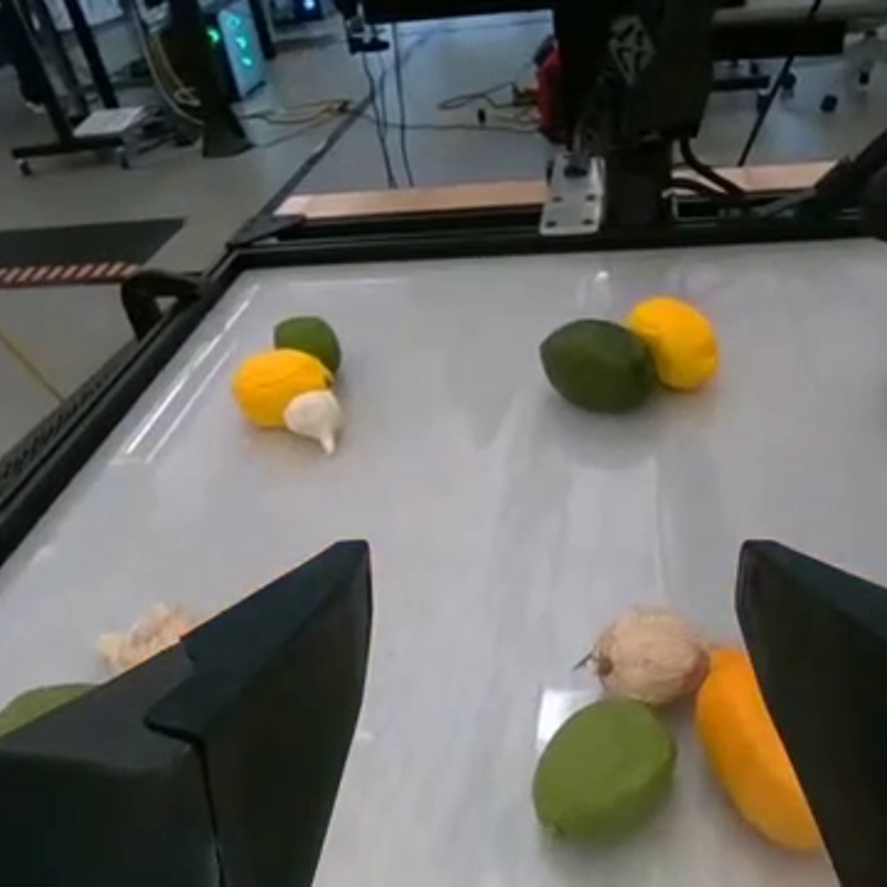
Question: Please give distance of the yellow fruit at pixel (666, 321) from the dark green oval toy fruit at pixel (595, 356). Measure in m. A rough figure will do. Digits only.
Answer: 0.05

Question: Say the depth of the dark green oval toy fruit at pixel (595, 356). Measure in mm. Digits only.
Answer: 477

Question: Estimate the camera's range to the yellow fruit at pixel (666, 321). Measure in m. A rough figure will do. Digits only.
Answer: 0.49

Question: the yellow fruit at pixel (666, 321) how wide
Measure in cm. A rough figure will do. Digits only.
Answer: 4

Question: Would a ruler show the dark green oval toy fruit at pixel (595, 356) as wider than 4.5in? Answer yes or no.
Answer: No

